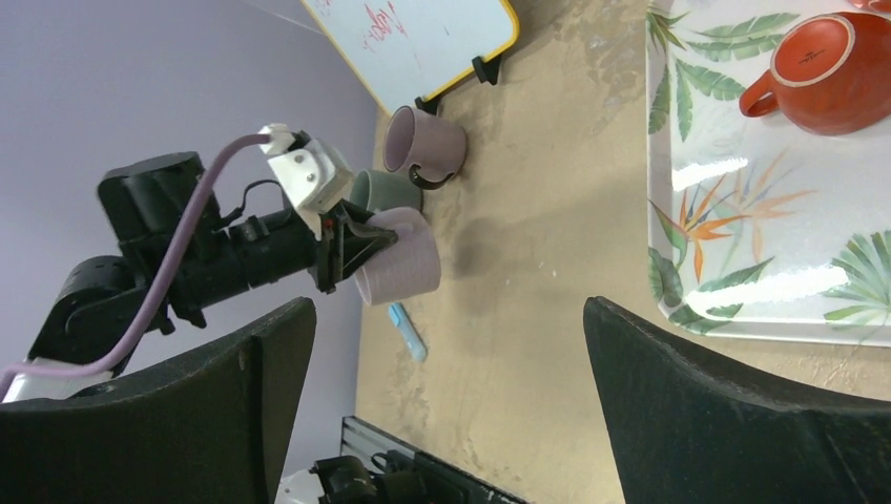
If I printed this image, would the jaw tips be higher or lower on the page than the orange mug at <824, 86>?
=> lower
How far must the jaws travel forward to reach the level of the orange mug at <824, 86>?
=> 5.6 inches
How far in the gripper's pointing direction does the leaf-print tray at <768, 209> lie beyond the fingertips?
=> 5.2 inches
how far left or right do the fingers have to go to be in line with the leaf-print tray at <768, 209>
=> 8.4 inches right
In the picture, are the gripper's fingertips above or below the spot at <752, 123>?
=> below
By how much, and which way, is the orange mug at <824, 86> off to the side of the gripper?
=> 7.9 inches right
